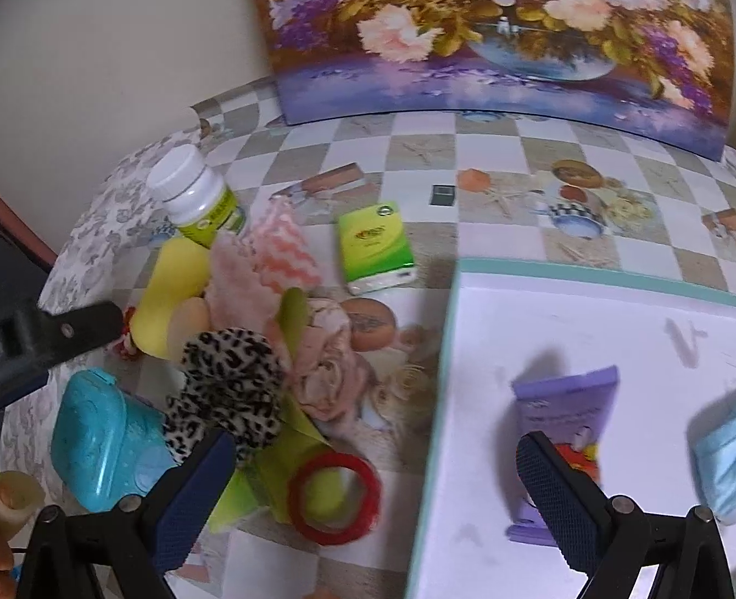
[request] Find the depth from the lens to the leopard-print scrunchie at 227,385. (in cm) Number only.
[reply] 15.5
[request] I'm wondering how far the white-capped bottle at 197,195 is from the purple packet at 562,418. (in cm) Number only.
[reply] 29.1
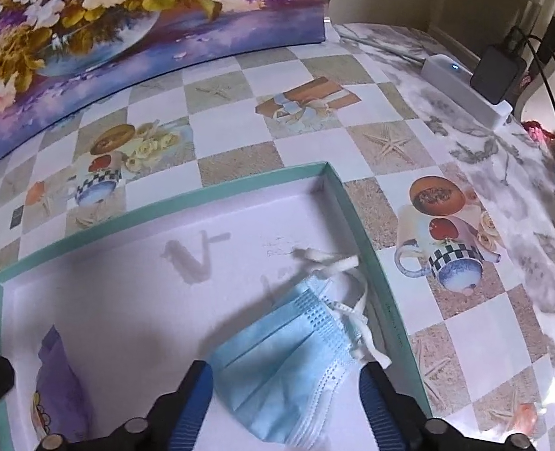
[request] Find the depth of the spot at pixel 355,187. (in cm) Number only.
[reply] 23.4
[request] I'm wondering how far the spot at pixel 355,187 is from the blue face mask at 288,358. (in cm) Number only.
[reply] 14.4
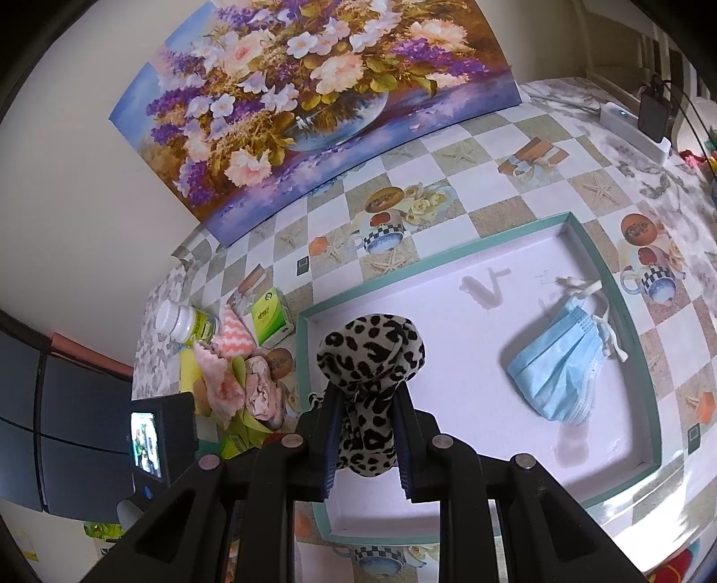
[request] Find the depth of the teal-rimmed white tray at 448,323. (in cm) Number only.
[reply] 23.8
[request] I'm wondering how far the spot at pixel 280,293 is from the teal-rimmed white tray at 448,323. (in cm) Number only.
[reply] 22.8
